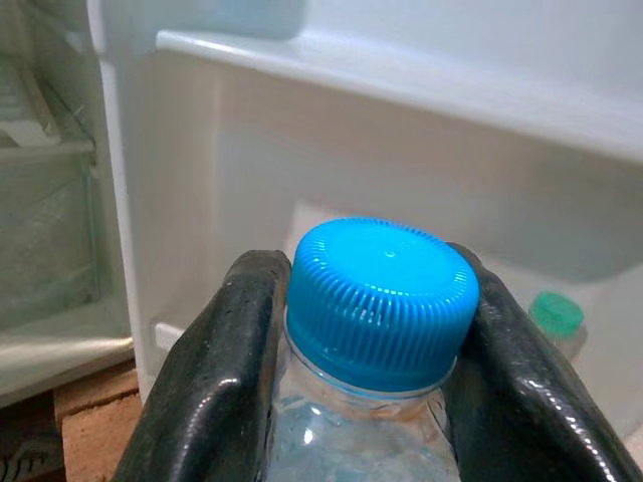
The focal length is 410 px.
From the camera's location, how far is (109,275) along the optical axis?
20.12 inches

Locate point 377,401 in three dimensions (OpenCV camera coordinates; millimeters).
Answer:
(9, 27, 65)

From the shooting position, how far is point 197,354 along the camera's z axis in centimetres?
6.0

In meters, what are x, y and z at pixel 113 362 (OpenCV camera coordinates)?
(-0.255, 0.152, 0.491)

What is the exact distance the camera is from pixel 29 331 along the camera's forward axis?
18.72 inches

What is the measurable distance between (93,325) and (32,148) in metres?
0.224

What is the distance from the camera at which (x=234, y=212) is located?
1.066ft

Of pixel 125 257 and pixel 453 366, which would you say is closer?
pixel 453 366

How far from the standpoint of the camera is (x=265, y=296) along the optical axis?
70 mm

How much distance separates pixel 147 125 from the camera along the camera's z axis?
0.237m

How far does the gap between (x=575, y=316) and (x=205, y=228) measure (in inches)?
10.45

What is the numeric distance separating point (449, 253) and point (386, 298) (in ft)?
0.071

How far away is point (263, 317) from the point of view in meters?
0.066

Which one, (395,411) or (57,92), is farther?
(57,92)

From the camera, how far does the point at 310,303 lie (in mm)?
65

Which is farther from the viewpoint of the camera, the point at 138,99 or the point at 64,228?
the point at 64,228

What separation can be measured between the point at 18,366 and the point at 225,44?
0.433 m

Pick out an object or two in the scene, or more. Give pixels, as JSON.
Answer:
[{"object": "blue-capped water bottle", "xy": [381, 286]}]
